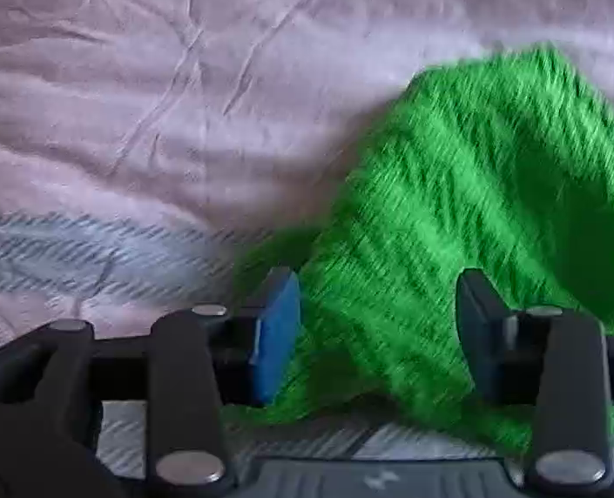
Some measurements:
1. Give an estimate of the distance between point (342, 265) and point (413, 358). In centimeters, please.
Just about 6.9 centimeters.
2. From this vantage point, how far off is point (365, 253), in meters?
I'd say 0.383 meters.
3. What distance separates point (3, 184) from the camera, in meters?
Maybe 0.442 meters.
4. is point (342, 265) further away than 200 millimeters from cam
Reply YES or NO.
YES
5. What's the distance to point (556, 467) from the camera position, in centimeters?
The depth is 6.5 centimeters.
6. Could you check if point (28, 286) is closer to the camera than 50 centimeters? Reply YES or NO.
YES
